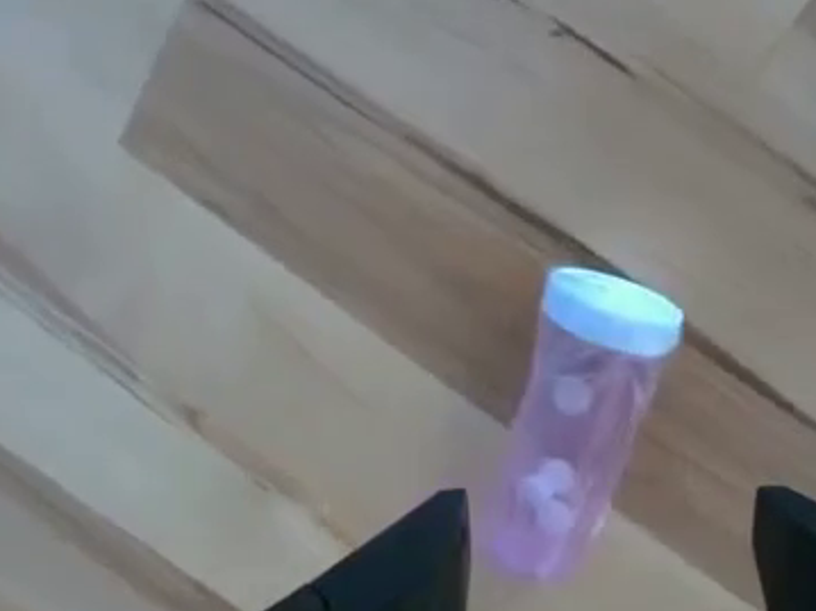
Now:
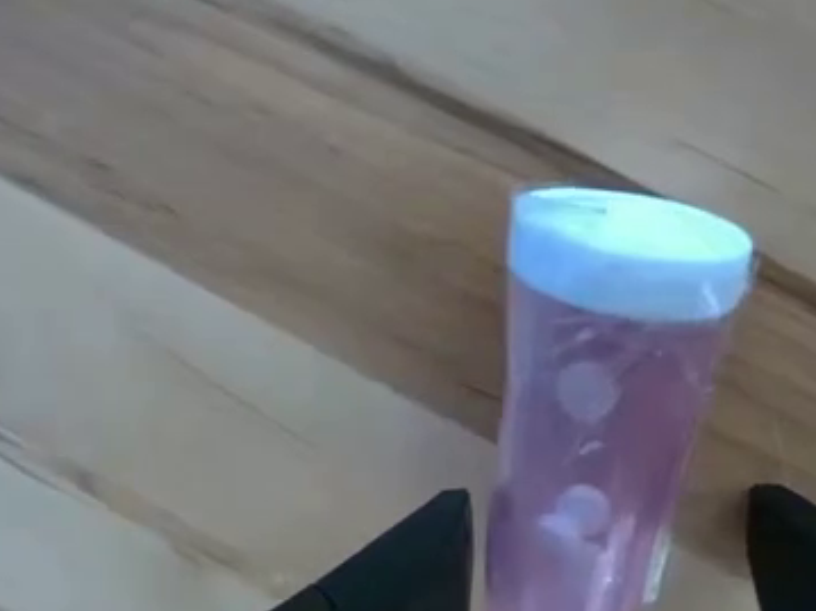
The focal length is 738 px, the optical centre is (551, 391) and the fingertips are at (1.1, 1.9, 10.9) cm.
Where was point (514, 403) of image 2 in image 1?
[522, 395]
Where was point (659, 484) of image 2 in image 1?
[608, 464]
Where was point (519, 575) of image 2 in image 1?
[510, 512]
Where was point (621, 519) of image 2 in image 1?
[582, 486]
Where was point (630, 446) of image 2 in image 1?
[595, 436]
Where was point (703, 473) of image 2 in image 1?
[637, 460]
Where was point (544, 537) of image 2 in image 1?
[529, 490]
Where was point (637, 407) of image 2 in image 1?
[602, 411]
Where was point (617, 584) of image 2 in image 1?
[574, 530]
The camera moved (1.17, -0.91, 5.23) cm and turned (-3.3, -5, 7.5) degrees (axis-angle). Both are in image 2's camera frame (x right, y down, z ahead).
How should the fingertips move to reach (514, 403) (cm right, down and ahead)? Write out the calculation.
Same point in image 1: (522, 395)
Lens distortion: small
Without the rotation = (522, 395) rotated by (3.3, 5, -7.5) degrees = (584, 352)
Shift in x = 584 - 514 = 70 px
Pixels from centre = 584 - 551 = 33 px
Depth = (focal length * move right - pixels from centre * move ahead) / shift = (738 * 1.17 - 33 * 5.23) / 70 = (863.46 - 172.59) / 70 = 690.87 / 70 = 9.9 cm
Right of the camera = (x - centre x) * depth / focal length = (514 - 551) * 9.9 / 738 = -0.5 cm
Down from the camera = (y - centre y) * depth / focal length = (403 - 391) * 9.9 / 738 = 0.2 cm
Offset = (right, down, depth) - fingertips = (-0.5, 0.2, 9.9) - (1.1, 1.9, 10.9) = (-1.6, -1.7, -1.0) cm
Is that point where the fingertips would close? no
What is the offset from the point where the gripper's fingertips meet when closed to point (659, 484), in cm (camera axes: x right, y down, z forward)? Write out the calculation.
Same point in image 1: (608, 464)
Lens distortion: small
Without the rotation = (608, 464) rotated by (3.3, 5, -7.5) degrees = (679, 410)
Shift in y = 410 - 484 = -74 px
Pixels from centre = 410 - 391 = 19 px
Depth = (focal length * move down - pixels from centre * move ahead) / shift = (738 * (-0.91) - 19 * 5.23) / (-74) = (-671.58 - 99.37) / (-74) = -770.95 / (-74) = 10.4 cm
Right of the camera = (x - centre x) * depth / focal length = (659 - 551) * 10.4 / 738 = 1.5 cm
Down from the camera = (y - centre y) * depth / focal length = (484 - 391) * 10.4 / 738 = 1.3 cm
Offset = (right, down, depth) - fingertips = (1.5, 1.3, 10.4) - (1.1, 1.9, 10.9) = (0.4, -0.6, -0.5) cm
Is that point where the fingertips would close? yes
